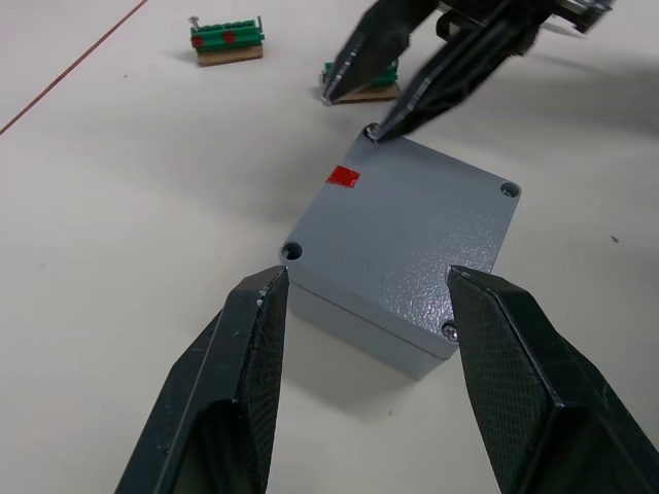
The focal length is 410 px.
**Which is closer to the camera if you compare the spot at column 253, row 460 and the spot at column 381, row 316?**
spot at column 253, row 460

**Which is closer to where the photo was taken from, the spot at column 395, row 349 or the spot at column 440, row 30?**
spot at column 395, row 349

**What is the distance between the camera and the lid located at column 412, row 227 in millimetres? Digits only.**
155

**Less than 200 mm between the lens and the spot at column 332, row 315?**
yes

**How much deeper does the spot at column 221, row 35 sit in the image than the spot at column 339, row 424 in millimetres? Digits only.**
94

**Length of the straight line joining the lid located at column 412, row 227 and the spot at column 221, row 35 in millimetres? Digits only.**
198

